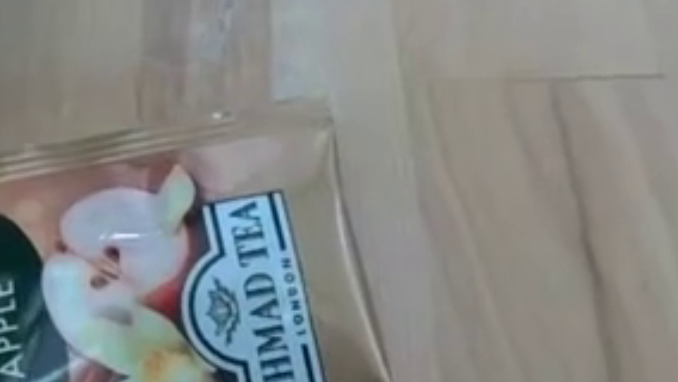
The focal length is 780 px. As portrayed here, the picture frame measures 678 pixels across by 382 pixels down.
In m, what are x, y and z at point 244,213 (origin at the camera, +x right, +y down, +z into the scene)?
(-0.014, 0.003, 0.112)

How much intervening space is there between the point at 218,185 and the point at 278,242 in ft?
0.040

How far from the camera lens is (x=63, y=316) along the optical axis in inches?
4.01

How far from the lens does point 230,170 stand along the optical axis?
0.374 ft

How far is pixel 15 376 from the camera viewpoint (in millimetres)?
98

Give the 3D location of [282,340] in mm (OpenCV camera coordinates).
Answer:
(-8, 20, 104)

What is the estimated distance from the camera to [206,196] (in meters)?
0.112

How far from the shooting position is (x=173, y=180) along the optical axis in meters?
0.112

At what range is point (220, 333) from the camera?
0.340 ft

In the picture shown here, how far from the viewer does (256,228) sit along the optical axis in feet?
0.364

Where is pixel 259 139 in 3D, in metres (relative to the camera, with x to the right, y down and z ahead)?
(-0.012, -0.007, 0.118)

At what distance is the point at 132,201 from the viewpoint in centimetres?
11.0

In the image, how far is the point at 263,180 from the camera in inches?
4.51
